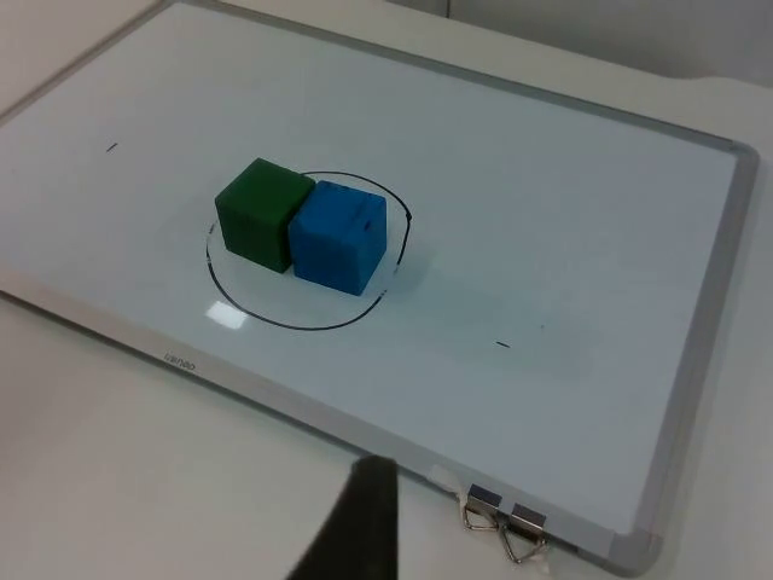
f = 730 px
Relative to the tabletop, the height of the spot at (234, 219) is 1.9 in.
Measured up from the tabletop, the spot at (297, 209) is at 2.1 in.
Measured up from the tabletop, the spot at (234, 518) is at 0.0 in.
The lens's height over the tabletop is 15.0 in.
